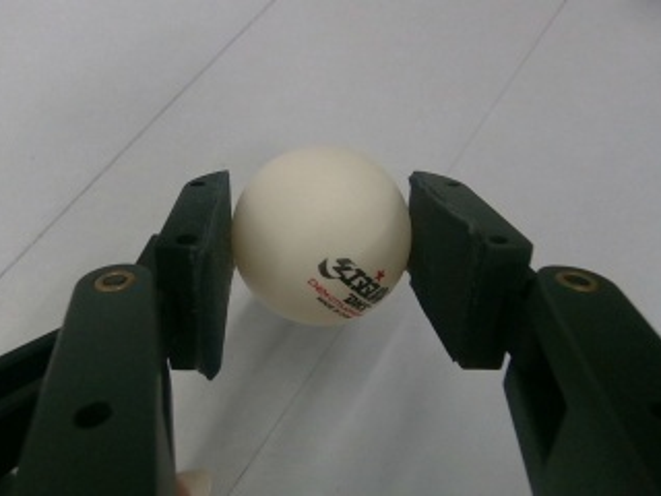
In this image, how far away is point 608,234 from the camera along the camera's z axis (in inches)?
6.30

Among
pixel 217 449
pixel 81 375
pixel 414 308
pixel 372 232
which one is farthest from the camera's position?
pixel 414 308

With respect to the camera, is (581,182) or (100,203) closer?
(100,203)

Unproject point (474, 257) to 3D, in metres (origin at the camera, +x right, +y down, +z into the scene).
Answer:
(0.026, 0.002, 0.085)

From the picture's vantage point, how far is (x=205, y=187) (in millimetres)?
102

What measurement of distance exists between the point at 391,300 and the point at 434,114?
71 mm

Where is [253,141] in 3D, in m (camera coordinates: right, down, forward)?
(-0.027, -0.036, 0.151)

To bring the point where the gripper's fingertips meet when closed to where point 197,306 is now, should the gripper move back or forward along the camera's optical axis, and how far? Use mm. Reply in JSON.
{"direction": "back", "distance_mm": 26}

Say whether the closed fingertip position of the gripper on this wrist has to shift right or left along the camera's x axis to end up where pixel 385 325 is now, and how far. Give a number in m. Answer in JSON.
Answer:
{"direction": "right", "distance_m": 0.021}

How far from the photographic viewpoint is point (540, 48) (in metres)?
0.183

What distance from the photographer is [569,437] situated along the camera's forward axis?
0.215ft

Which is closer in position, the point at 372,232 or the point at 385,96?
the point at 372,232

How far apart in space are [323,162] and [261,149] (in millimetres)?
61

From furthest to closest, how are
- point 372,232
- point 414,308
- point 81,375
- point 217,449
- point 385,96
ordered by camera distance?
point 385,96
point 414,308
point 217,449
point 372,232
point 81,375

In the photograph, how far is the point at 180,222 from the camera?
87mm

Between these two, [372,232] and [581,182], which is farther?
[581,182]

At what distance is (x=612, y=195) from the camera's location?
0.543 feet

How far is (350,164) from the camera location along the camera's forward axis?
97 millimetres

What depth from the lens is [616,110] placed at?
0.178 meters

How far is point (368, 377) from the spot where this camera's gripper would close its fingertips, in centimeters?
5.2

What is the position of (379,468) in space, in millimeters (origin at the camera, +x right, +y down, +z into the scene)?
(13, 61, 126)

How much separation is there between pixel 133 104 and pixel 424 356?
0.127 metres

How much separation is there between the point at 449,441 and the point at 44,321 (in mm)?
122

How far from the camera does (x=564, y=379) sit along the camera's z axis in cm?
6.8

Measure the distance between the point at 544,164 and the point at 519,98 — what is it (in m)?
0.028

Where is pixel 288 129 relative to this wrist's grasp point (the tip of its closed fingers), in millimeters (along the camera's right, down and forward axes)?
(-10, -36, 47)
